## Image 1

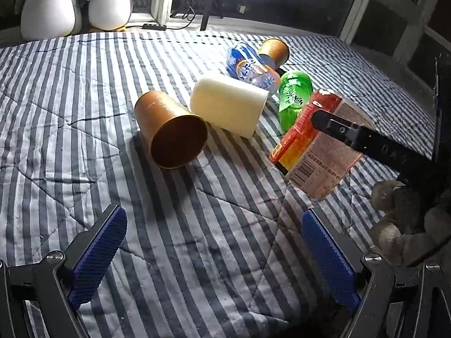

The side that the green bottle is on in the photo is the right.
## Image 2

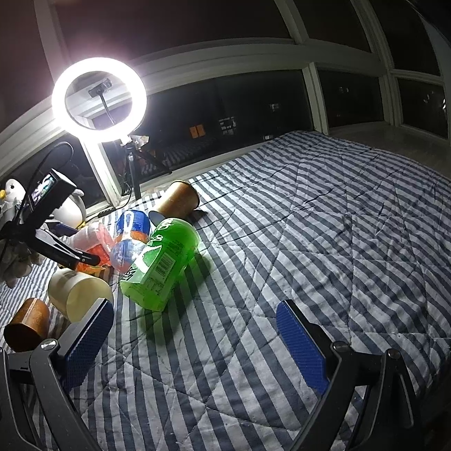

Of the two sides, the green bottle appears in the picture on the left.
